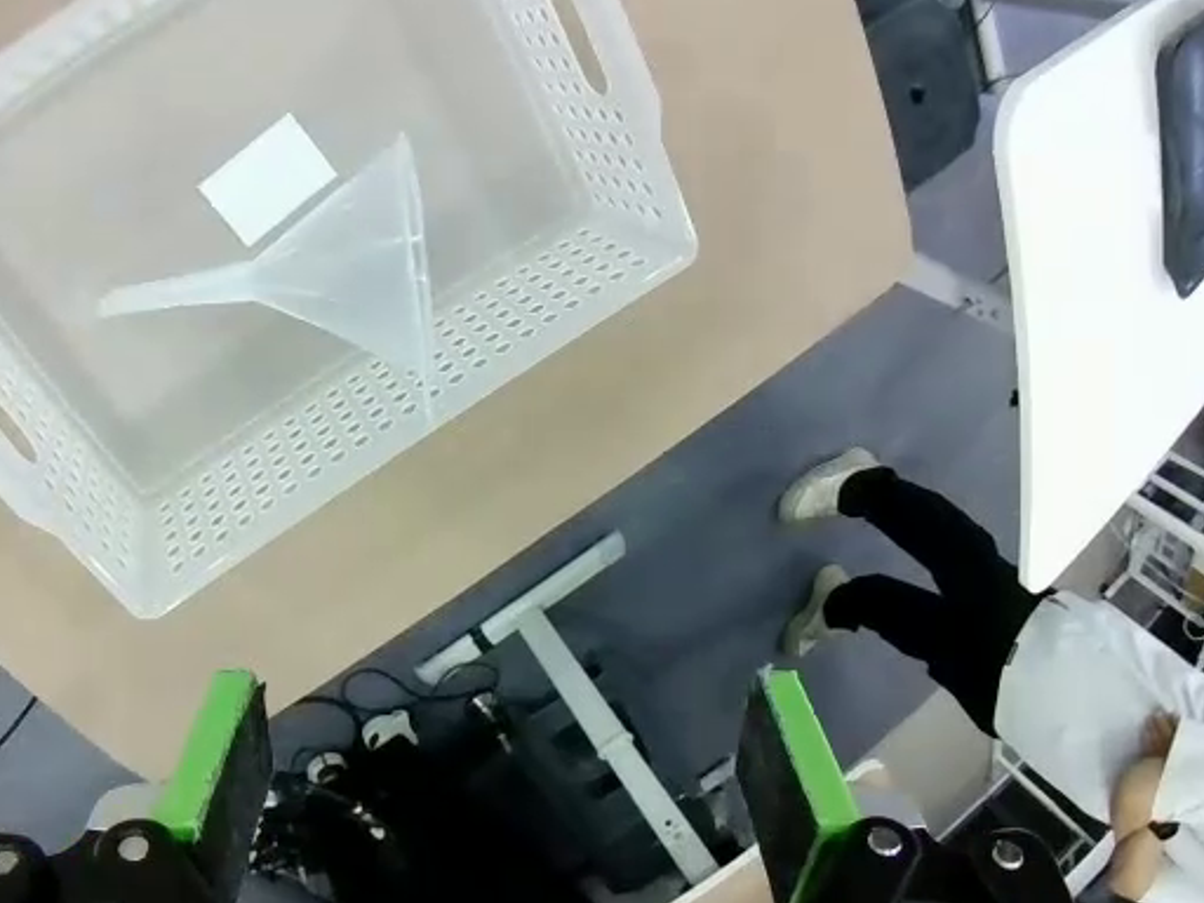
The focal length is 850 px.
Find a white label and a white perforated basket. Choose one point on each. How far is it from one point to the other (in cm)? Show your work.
White label: pixel (278, 170), depth ≈ 34.9 cm
White perforated basket: pixel (158, 523), depth ≈ 37.6 cm
Gap across the image ≈ 16.7 cm
Depth gap = 37.6 − 34.9 = 2.7 cm
Straight-line distance = √(gap across the image² + depth gap²) = √(16.7² + 2.7²) = 16.9 cm
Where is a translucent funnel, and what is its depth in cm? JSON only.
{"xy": [346, 269], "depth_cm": 36.4}
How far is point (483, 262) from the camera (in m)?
0.404
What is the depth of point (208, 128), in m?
0.329
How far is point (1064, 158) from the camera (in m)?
0.549
